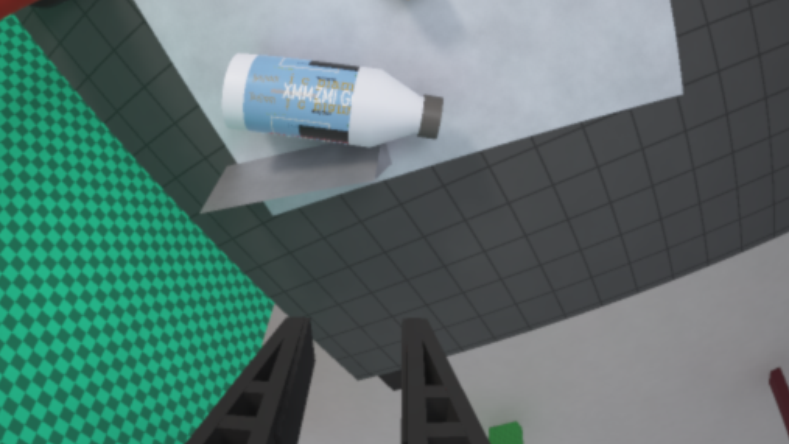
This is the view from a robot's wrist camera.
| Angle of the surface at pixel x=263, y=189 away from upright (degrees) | 0 degrees |
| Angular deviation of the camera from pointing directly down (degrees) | 39 degrees |
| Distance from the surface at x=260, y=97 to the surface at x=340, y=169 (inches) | 3.1 inches |
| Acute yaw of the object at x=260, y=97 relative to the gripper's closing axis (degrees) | 9 degrees |
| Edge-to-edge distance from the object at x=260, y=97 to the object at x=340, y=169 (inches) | 0.3 inches |
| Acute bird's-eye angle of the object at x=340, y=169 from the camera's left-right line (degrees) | 14 degrees |
